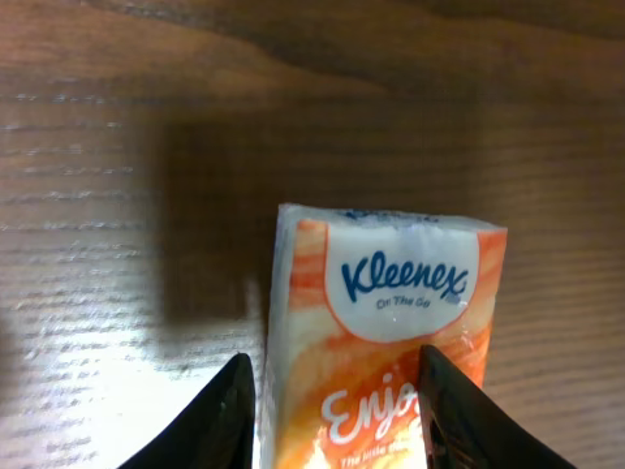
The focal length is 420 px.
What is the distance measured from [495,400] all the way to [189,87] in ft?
0.416

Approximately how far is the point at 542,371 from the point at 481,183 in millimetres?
66

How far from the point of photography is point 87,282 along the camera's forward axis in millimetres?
102

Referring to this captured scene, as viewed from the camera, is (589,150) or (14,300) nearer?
(14,300)

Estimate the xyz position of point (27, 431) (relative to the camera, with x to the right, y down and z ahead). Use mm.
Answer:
(-70, 49, 106)

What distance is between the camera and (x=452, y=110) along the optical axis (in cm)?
11.2

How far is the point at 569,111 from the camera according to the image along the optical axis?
11.8cm

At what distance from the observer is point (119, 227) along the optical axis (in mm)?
101

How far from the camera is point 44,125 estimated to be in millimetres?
95

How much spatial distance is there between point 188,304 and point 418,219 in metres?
0.061

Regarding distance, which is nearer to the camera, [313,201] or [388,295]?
[388,295]

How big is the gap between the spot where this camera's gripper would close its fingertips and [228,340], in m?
0.031

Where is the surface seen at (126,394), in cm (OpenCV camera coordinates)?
(-4.7, 4.1, 10.9)

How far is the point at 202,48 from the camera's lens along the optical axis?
0.098m

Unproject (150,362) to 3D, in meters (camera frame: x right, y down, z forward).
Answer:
(-0.041, 0.033, 0.109)

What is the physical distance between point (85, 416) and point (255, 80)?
9.4cm

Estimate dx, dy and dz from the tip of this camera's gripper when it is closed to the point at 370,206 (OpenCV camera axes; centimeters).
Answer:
(1.2, -4.2, 1.7)

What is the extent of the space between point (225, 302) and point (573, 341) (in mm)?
110

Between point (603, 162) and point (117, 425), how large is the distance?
0.156 metres

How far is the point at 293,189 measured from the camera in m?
0.108

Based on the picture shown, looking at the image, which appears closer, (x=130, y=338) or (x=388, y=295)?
(x=388, y=295)

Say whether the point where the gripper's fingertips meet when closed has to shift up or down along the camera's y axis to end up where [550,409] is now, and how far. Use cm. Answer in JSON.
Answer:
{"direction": "down", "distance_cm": 2.4}

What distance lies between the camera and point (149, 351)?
0.108 m

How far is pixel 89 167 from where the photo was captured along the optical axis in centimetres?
9.8

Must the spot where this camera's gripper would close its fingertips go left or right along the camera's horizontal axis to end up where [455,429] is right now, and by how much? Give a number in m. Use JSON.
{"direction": "right", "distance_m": 0.020}
